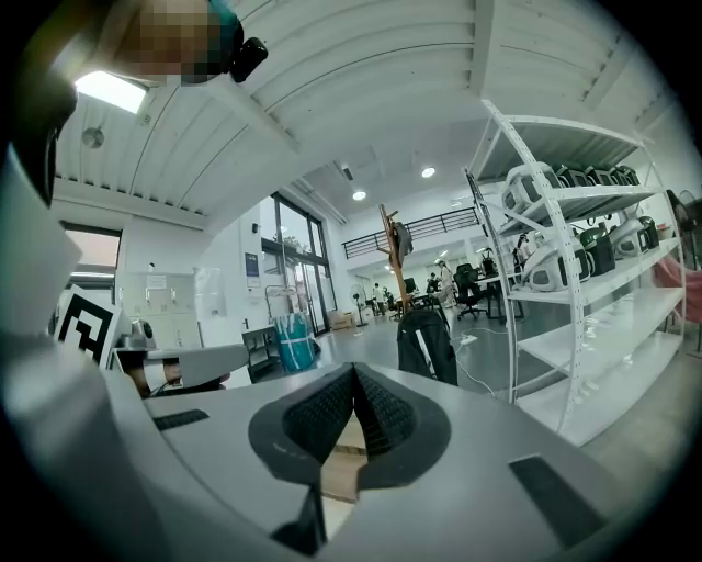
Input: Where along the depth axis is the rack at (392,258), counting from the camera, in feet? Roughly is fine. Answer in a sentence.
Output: The rack at (392,258) sits 3 ft from the camera.
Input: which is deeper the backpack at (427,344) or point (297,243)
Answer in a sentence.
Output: Of the backpack at (427,344) and point (297,243), the one farther from the camera is point (297,243).
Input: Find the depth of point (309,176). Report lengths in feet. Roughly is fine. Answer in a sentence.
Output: From where the picture was taken, point (309,176) is about 15 ft away.
